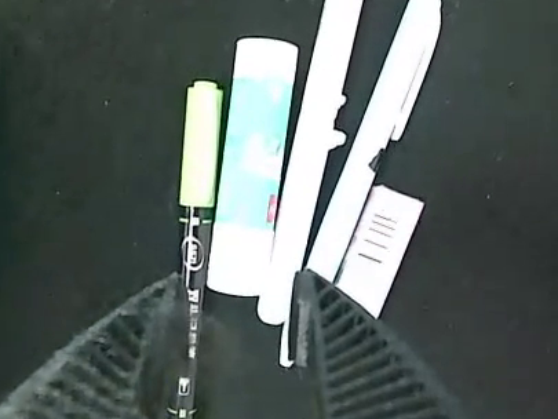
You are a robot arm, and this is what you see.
### Were the wrist camera rolled upside down about its lens axis, would the white tube show up to the left or right of the small white block at pixel x=380, y=241?
Right.

### When shrinking the frame from the left edge only, which survives the crop longest, the small white block at pixel x=380, y=241 or the white tube?
The small white block.

